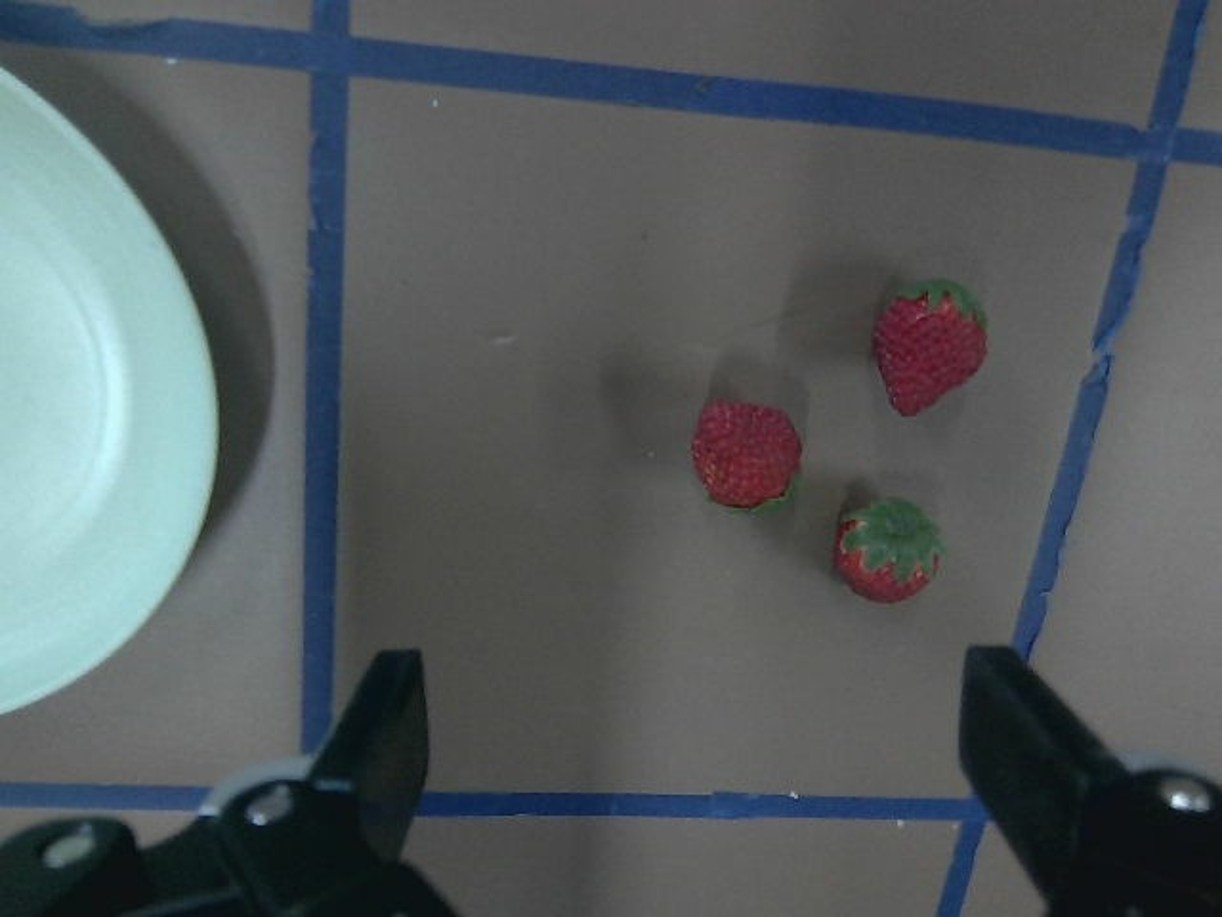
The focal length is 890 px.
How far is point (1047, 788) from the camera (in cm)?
11.5
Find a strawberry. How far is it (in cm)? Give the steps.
Pixel: (930, 339)
Edges: (880, 373), (979, 305)
Span in the image = √((979 - 880)² + (373 - 305)²) = 120 px
Actual span ≈ 3.2 cm
Depth = focal length · actual span / span in the image = 890 · 3.2 / 120 = 23.7 cm
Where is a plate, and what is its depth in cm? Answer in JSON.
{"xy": [107, 392], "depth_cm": 24.4}
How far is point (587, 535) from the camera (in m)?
0.283
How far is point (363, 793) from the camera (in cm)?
11.0
